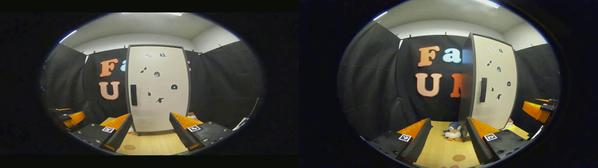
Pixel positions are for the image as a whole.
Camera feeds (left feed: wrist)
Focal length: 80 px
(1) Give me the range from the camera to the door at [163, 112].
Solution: 45.1 cm
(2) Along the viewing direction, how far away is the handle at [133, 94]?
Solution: 40.9 cm
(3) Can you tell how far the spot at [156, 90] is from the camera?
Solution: 44.2 cm
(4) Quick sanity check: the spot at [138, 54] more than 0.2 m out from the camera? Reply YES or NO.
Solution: YES
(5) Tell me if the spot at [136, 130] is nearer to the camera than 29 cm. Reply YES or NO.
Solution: NO
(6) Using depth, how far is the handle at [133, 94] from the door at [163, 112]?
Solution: 23.2 cm
